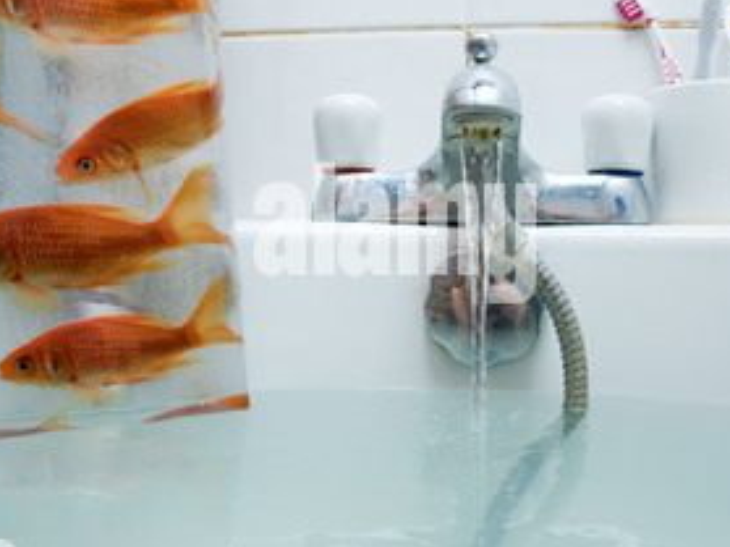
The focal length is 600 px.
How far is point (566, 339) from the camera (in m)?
0.425
